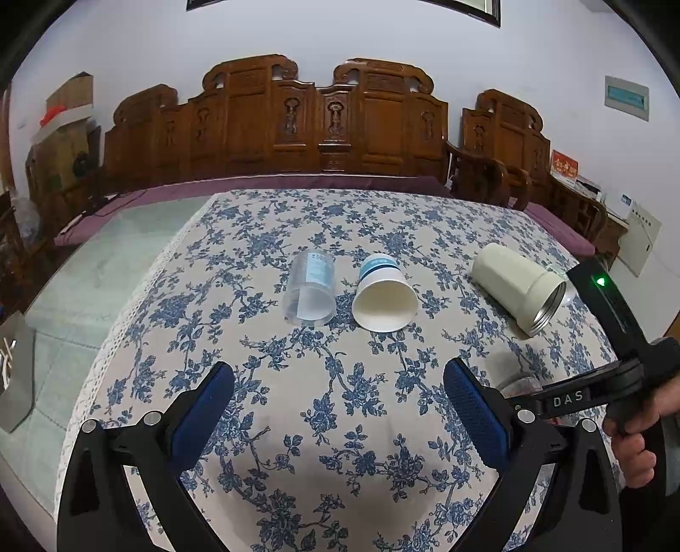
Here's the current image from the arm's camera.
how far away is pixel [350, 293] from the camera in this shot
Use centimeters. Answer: Close to 34 cm.
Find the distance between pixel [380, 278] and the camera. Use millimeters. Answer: It's about 267 mm away.
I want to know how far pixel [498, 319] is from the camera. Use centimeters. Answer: Roughly 31 cm.
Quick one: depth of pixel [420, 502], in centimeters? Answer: Somewhere near 15 cm.
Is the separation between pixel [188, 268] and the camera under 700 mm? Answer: Yes.
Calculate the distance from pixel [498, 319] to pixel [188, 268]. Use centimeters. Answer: That's roughly 47 cm.
